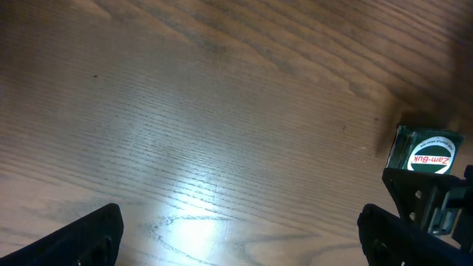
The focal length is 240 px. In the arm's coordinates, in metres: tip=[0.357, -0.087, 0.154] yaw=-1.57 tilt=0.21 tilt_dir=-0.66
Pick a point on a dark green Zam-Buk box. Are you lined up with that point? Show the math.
Dark green Zam-Buk box: at (424, 150)
Going straight down, the gripper lands at: (217, 120)
Error right in the image ≈ 0.222 m
Error up in the image ≈ -0.029 m
Image right, in the arm's axes = (cos(yaw), sin(yaw)) = (cos(-1.57), sin(-1.57)) = (0.001, -1.000)
Image up, in the arm's axes = (-sin(yaw), cos(yaw)) = (1.000, 0.001)
Move = error right × image right + error up × image up = 0.222 × (0.001, -1.000) + (-0.029) × (1.000, 0.001) = (-0.029, -0.222) m
Target = tip + move = (0.357, -0.087) + (-0.029, -0.222) = (0.328, -0.309) m
Distance to move = √((-0.029)² + (-0.222)²) = 0.224 m
Lined up (within 0.02 m)? 0.224 ≥ 0.02, so no
